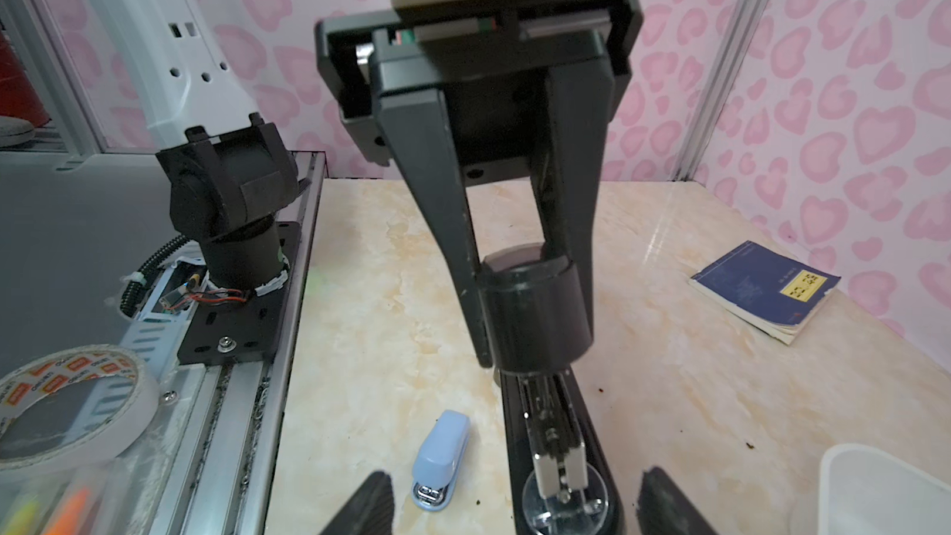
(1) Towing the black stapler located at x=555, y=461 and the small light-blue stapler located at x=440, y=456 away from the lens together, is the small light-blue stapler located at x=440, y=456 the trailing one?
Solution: No
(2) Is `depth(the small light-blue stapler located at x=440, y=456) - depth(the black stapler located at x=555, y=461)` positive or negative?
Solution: Positive
